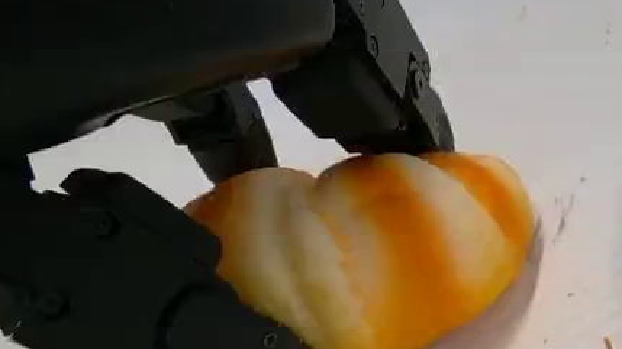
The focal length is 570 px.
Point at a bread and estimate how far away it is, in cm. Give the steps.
Pixel: (379, 254)
Endpoints: (335, 165), (433, 341)
Apparent span = sqrt((433 - 335)^2 + (341 - 165)^2) = 201 px
Actual span: about 5.1 cm
Depth = focal length * actual span / apparent span = 570 * 5.1 / 201 = 14.5 cm
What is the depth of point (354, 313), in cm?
13.1
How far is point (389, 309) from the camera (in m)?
0.134
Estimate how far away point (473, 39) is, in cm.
29.5
